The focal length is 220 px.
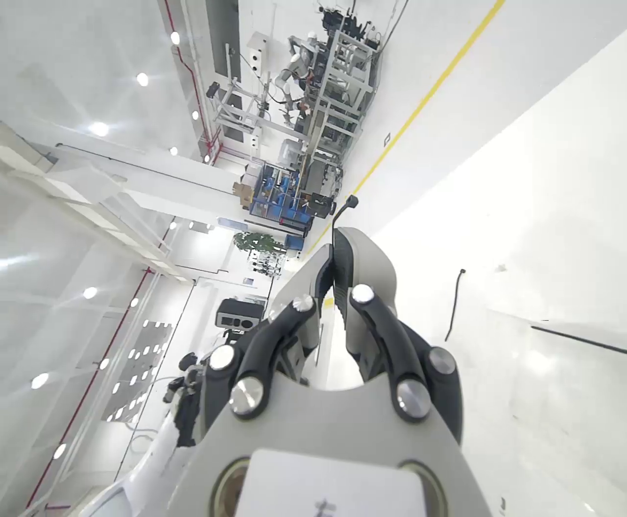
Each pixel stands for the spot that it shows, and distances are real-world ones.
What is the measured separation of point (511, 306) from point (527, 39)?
159.9cm

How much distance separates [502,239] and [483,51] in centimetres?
180.4

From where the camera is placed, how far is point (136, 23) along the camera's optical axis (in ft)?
12.872

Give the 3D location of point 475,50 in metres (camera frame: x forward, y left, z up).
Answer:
(1.439, -0.944, 1.265)

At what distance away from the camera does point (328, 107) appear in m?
3.557

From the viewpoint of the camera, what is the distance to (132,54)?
406.3 centimetres

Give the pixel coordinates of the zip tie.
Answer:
(343,205)

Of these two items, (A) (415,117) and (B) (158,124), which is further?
(B) (158,124)

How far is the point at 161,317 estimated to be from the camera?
20.899 feet

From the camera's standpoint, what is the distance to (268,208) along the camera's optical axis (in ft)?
17.787

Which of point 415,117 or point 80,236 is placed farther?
point 80,236

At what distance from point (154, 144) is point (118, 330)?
5095mm

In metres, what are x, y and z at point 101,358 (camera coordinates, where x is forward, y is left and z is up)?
(5.719, 6.075, -3.074)

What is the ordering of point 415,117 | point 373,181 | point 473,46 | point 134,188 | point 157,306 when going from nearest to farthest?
1. point 473,46
2. point 415,117
3. point 373,181
4. point 134,188
5. point 157,306

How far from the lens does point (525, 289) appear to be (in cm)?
21.5

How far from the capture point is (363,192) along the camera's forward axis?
2.741m

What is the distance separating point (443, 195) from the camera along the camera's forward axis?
0.374 m

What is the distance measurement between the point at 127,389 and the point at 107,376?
619 millimetres
